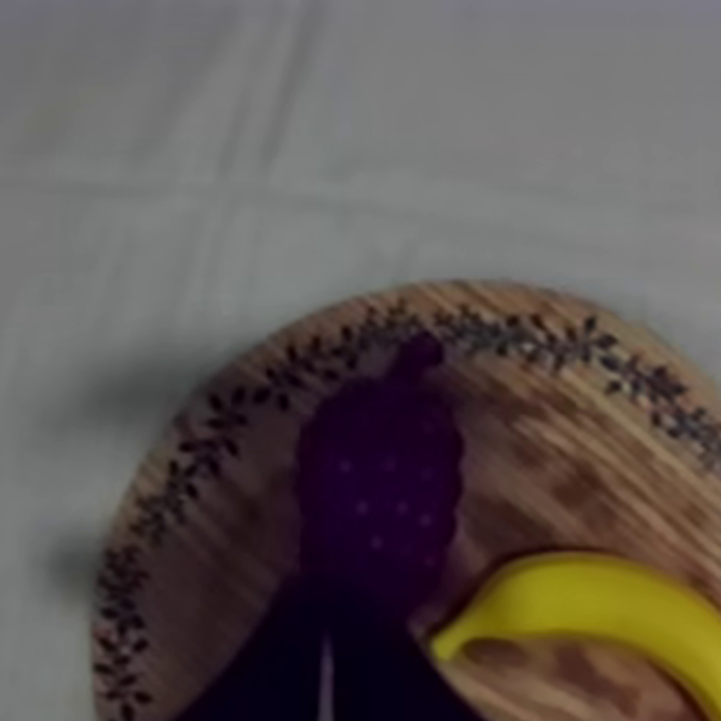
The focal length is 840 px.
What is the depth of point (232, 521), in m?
0.340
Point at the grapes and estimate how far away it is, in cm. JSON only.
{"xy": [381, 486], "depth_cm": 29.7}
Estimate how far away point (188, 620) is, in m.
0.333
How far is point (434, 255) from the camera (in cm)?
36.2
